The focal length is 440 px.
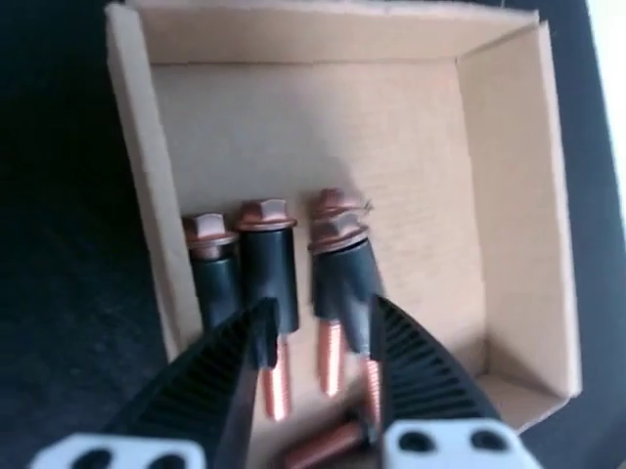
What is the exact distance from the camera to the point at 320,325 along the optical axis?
7.03 inches

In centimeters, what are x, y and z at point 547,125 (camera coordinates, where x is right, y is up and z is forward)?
(9.9, 4.2, 18.5)

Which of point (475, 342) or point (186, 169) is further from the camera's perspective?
point (475, 342)

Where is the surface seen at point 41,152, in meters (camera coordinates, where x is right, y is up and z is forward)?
(-0.081, 0.023, 0.137)

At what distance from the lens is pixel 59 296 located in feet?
0.457

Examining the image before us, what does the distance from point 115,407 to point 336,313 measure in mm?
82

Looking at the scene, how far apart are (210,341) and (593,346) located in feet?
0.806

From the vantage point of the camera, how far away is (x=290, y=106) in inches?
6.88

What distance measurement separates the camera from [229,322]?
0.118 meters

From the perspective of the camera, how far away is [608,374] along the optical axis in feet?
0.884

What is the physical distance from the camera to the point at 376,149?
0.194 metres

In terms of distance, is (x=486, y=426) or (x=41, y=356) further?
(x=41, y=356)

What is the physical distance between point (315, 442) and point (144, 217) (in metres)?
0.110

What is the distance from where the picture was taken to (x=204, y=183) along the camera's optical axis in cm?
15.9

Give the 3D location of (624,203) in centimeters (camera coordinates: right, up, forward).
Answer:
(18.9, 1.4, 26.5)

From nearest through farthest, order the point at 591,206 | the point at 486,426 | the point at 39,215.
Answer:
the point at 486,426
the point at 39,215
the point at 591,206

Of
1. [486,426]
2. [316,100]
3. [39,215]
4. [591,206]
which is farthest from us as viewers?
[591,206]

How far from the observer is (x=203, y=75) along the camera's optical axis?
15.9 centimetres

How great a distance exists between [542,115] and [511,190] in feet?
0.111

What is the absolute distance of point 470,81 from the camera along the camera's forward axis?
0.209 meters

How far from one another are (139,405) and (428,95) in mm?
178

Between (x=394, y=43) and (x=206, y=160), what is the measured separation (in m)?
0.088

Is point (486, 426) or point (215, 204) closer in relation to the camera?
point (486, 426)
